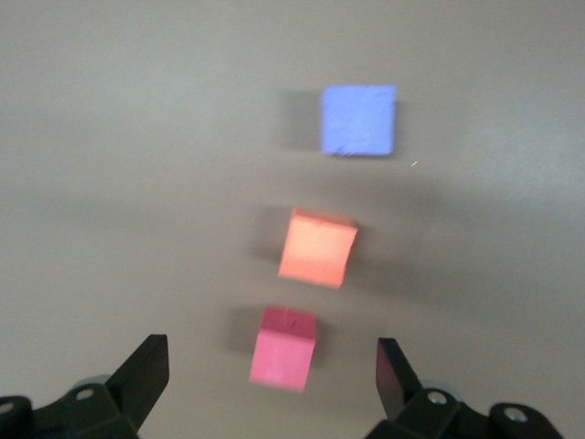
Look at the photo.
Q: Estimate how far from the lens the purple-blue cube located at (x=358, y=121) is. Use centimeters.
A: 31.6 cm
Q: From where the camera stands, is the spot at pixel (x=425, y=343) or the orange block located at (x=317, y=249) closer?
A: the orange block located at (x=317, y=249)
Q: Depth ordering question: the spot at pixel (x=82, y=351) in front of the red-pink cube located at (x=284, y=347) relative to the camera? Return a boolean.
A: false
Q: what is distance of the spot at pixel (x=441, y=61) to the camera
Use centimeters.
A: 35.6 cm
Q: Depth reading at the spot at pixel (x=498, y=188)? Use centimeters.
A: 38.2 cm
